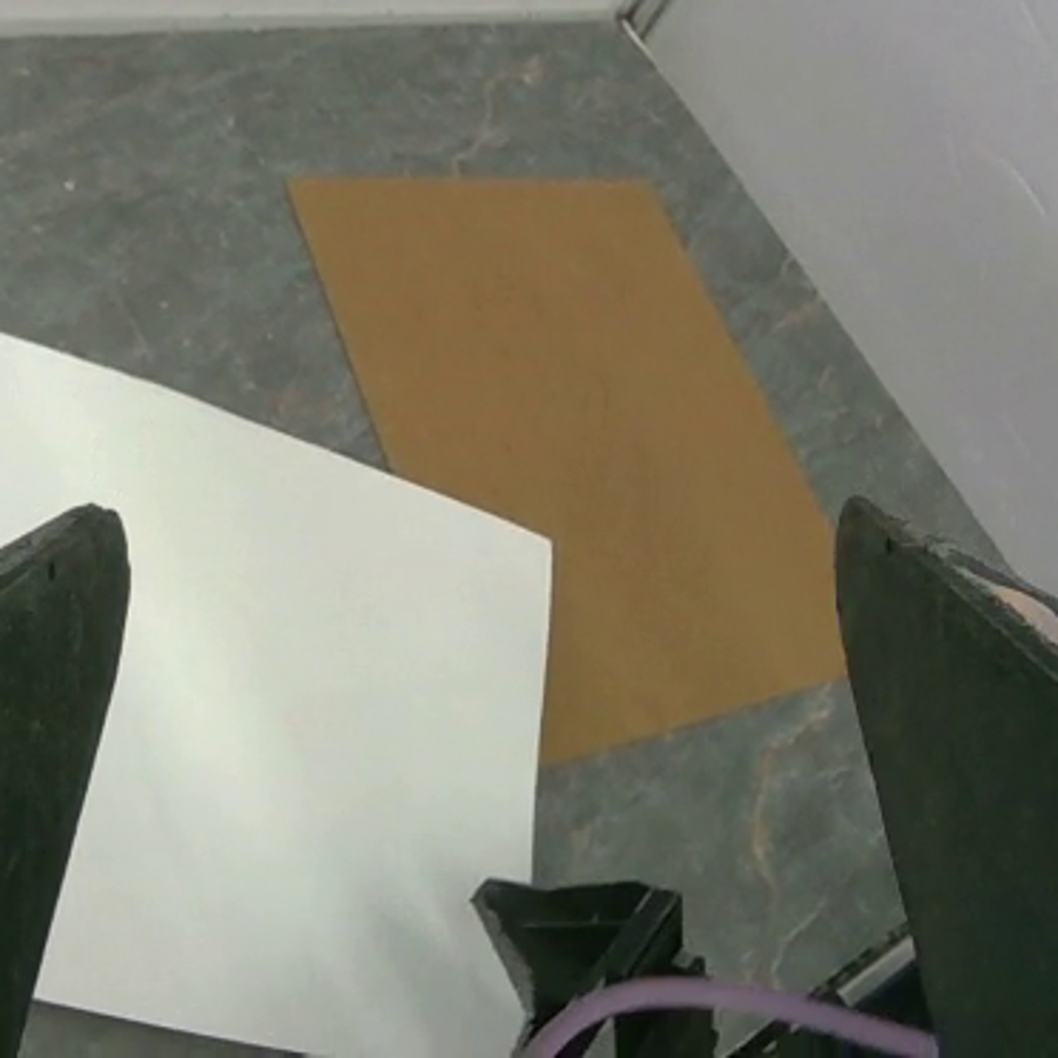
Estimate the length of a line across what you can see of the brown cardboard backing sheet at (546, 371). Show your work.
True span ≈ 39.8 cm
Edges: (451, 181), (717, 712)
Apparent span = √((717 - 451)² + (712 - 181)²) = 594 px
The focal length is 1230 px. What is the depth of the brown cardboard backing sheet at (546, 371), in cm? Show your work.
Depth = focal length · true span / apparent span = 1230 · 39.8 / 594 = 82.4 cm
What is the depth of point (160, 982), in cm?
51.0
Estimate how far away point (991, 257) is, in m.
0.899
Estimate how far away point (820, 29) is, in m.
0.978
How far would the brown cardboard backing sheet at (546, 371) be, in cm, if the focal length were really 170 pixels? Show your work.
Depth = focal length · true span / apparent span = 170 · 39.8 / 594 = 11.4 cm
